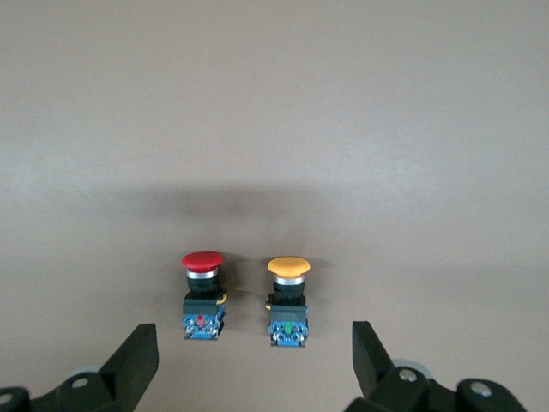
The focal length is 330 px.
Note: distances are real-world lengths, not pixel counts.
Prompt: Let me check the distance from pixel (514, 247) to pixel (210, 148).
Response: 30.0 cm

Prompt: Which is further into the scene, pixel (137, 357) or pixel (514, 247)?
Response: pixel (514, 247)

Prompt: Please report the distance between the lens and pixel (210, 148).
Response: 32.0 cm

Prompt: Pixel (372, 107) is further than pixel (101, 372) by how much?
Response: 19.2 cm

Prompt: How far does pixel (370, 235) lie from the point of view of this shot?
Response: 31.5 cm

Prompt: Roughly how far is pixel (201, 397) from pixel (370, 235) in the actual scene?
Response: 24.0 cm

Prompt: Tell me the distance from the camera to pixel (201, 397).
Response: 34.1 cm

